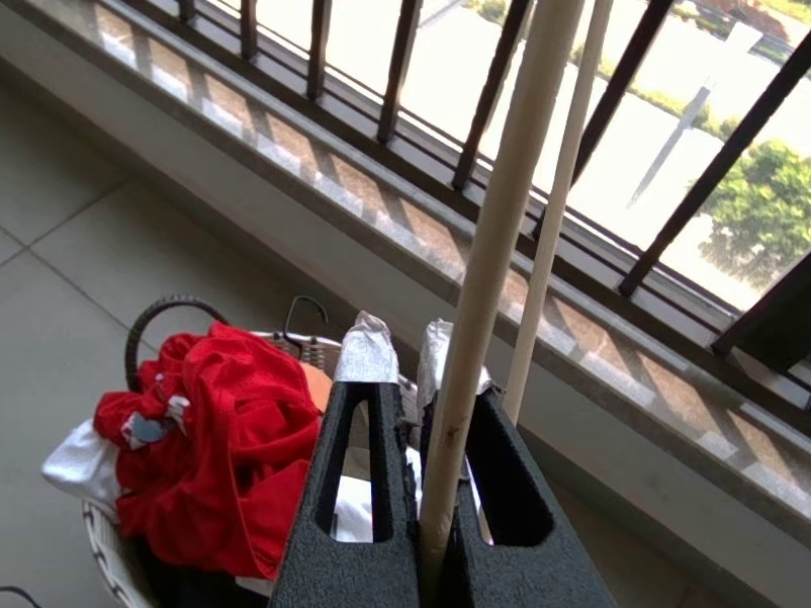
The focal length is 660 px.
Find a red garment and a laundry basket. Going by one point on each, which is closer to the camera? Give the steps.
Red garment: pixel (210, 482), depth ≈ 53.7 cm
Laundry basket: pixel (313, 350), depth ≈ 72.8 cm
Depths: 53.7 < 72.8
Closer to the camera: red garment
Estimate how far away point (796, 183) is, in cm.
66.9
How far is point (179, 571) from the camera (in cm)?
60.6
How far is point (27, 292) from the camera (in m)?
1.111
